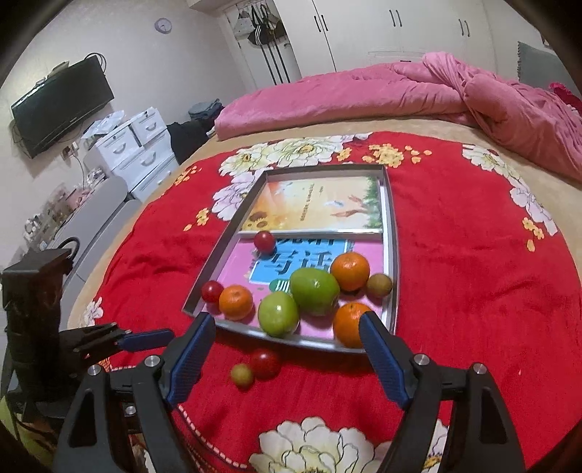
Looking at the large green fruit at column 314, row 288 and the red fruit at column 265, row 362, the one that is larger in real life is the large green fruit.
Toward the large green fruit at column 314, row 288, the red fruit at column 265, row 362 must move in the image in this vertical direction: up.
